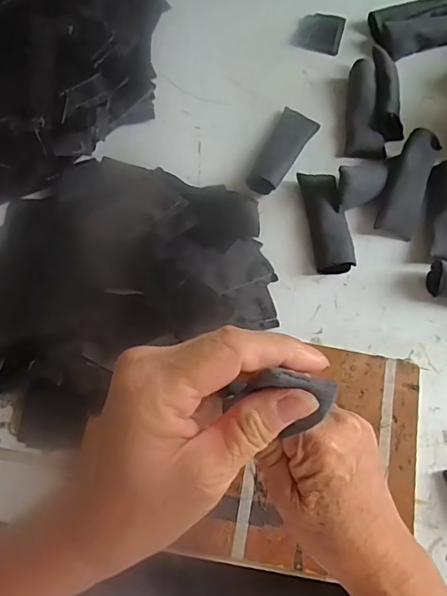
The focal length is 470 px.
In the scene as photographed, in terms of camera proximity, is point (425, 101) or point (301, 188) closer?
point (301, 188)

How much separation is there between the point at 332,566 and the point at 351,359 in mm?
203

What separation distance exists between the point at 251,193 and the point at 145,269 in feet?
0.482

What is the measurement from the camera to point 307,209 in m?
0.471

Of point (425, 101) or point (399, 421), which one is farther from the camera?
point (425, 101)

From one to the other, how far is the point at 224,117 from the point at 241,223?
14.1 cm

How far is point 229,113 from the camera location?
51.6 centimetres

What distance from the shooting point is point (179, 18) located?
21.78 inches

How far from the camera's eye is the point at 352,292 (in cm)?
45.1

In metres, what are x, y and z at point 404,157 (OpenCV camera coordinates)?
(0.177, -0.138, 0.462)

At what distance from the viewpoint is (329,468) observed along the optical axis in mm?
235

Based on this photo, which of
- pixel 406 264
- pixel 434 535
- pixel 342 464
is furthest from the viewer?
pixel 406 264

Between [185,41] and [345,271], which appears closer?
[345,271]

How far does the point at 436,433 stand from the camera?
412 mm

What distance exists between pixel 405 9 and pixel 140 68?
31.3 centimetres

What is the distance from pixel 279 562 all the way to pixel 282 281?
23.6 cm

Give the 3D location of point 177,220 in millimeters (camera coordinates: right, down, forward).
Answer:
(-43, -73, 441)

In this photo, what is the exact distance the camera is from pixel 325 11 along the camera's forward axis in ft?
1.852

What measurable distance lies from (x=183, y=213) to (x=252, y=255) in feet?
0.251

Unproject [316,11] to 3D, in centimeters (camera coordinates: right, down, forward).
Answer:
(11.1, -34.5, 56.6)

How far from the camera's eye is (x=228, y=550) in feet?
1.187

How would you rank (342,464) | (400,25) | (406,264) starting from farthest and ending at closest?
1. (400,25)
2. (406,264)
3. (342,464)

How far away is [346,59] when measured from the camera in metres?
0.545
